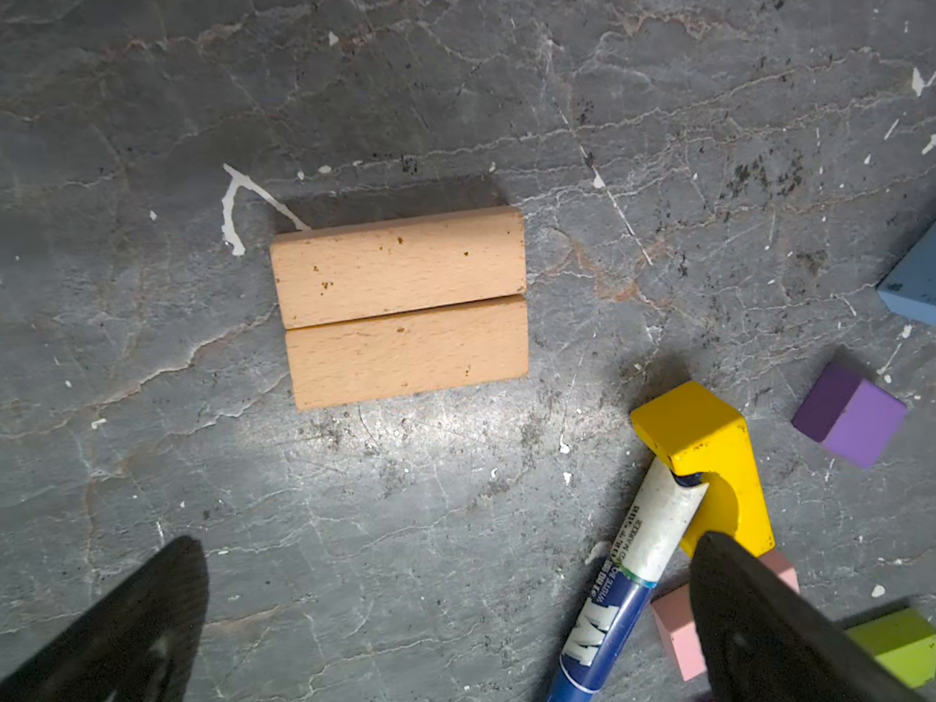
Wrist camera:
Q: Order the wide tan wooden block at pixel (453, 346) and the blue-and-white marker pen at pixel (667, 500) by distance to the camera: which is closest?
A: Closer: the wide tan wooden block
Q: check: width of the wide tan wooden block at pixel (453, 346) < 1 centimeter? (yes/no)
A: No.
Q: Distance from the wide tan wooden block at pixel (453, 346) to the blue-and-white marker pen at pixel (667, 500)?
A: Roughly 10 centimeters.
